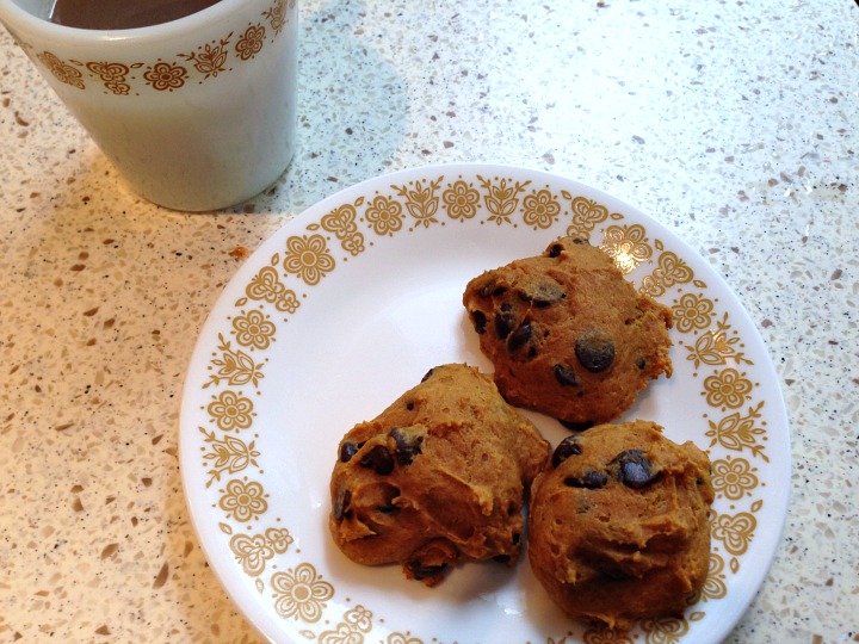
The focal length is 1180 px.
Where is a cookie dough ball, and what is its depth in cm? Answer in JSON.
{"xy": [437, 477], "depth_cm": 29.5}
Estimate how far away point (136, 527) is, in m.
0.322
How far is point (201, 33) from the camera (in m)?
0.301
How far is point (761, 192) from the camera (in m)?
0.390
